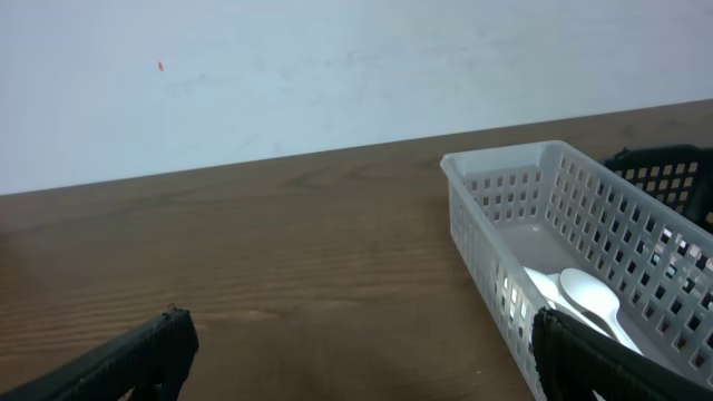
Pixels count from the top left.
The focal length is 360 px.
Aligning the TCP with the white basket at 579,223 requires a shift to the right.
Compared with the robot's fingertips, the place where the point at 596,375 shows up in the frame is lower.
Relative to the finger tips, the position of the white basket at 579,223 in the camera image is higher.
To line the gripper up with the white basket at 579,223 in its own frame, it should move 21 cm right and 9 cm down.
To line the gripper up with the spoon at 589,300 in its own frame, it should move 18 cm right and 12 cm down.
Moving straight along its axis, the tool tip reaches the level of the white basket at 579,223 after 22 cm.
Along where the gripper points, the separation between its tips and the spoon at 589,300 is 15 cm.
